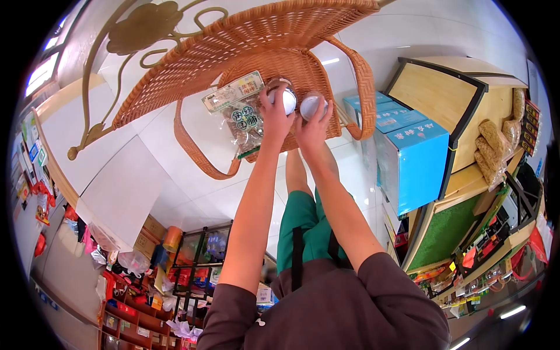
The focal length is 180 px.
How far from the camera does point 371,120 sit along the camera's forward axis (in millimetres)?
427

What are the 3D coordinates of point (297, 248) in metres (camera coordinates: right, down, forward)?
(0.039, 0.214, 0.567)

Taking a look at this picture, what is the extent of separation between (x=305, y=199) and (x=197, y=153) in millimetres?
452

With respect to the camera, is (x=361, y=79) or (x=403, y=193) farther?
(x=403, y=193)

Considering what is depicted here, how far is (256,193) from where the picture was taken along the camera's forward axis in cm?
33.6

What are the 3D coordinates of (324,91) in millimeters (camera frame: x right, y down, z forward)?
(133, -318, 550)

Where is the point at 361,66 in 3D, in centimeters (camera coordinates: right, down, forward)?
(16.7, -26.0, 31.0)

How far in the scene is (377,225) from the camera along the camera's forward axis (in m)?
1.909

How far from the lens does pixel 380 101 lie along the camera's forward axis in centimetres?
79.2

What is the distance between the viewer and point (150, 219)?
5.607 ft

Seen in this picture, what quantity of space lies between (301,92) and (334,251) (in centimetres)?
53.8

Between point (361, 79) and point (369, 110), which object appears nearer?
point (361, 79)

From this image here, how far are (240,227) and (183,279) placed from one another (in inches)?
66.61

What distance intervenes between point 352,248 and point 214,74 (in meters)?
0.535

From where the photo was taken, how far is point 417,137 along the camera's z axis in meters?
0.460

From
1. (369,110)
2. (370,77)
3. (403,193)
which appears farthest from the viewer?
(403,193)

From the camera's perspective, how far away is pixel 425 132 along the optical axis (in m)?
0.459

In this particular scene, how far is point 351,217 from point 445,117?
1.997 ft

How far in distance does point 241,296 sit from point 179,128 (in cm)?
42.1

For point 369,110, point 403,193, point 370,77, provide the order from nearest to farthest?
point 370,77 → point 369,110 → point 403,193

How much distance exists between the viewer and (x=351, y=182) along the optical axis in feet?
5.384

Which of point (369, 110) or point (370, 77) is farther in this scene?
point (369, 110)

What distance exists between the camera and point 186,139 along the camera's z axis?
429 mm
